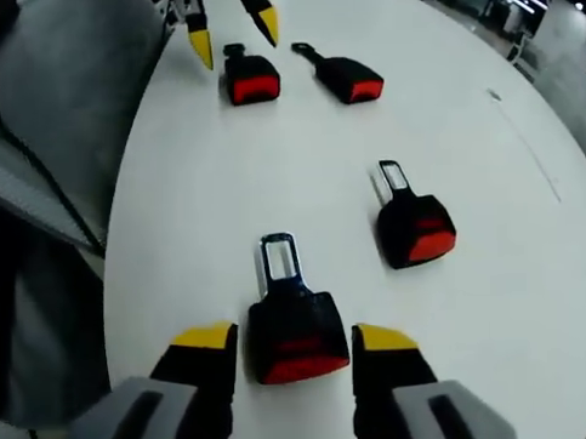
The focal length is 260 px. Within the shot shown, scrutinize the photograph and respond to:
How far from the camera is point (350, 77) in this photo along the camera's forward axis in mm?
229

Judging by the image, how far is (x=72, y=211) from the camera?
13.3 centimetres

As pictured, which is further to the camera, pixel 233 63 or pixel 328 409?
pixel 233 63

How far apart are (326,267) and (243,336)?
0.069 meters

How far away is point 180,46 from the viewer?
0.949ft

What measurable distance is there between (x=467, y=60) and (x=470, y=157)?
48.4 centimetres

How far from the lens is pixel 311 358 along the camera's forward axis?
0.357ft

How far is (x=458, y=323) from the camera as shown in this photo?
156 millimetres

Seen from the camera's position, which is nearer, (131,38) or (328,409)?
(328,409)

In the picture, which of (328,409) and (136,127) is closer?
(328,409)

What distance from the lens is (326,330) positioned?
114mm

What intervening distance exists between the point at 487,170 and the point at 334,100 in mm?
205

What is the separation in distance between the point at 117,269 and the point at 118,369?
0.225 feet

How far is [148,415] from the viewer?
0.045 meters

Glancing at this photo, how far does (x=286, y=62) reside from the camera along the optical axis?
0.927ft

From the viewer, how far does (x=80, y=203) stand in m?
0.150

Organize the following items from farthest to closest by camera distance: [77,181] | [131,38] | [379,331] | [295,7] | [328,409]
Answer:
1. [295,7]
2. [131,38]
3. [77,181]
4. [328,409]
5. [379,331]

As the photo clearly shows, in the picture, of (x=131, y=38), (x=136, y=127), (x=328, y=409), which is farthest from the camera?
(x=131, y=38)

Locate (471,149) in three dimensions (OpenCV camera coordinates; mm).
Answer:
(224, -85, 256)

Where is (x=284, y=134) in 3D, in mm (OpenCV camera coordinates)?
(-7, -75, 218)

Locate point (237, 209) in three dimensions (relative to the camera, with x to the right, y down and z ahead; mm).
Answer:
(-39, -7, 177)

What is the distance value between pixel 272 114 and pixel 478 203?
0.228 meters

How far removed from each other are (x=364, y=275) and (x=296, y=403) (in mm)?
94
